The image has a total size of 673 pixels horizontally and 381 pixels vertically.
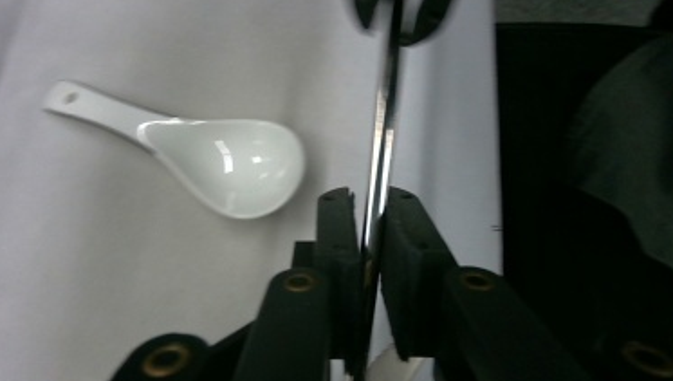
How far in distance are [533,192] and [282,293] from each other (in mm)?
208

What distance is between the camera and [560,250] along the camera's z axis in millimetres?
217

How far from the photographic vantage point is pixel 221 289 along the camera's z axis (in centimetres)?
16.1

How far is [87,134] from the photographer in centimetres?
18.1

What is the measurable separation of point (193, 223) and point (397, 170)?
92 millimetres

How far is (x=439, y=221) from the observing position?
0.545 feet

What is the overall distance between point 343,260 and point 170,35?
0.17 metres

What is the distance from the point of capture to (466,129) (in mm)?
178

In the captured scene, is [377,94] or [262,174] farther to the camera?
[377,94]

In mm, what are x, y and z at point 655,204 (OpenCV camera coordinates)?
(173, 8, 212)

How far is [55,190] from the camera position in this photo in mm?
174

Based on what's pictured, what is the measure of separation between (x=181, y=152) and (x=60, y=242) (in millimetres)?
66

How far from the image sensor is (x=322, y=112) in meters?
0.18

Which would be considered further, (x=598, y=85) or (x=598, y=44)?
(x=598, y=44)

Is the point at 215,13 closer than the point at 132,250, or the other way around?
the point at 132,250

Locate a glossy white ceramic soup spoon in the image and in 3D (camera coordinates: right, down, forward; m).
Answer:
[221,159], at (-0.049, -0.013, 0.165)

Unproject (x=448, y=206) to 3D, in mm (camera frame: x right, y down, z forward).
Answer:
(48, 7, 168)

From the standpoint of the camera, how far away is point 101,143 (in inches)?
7.08
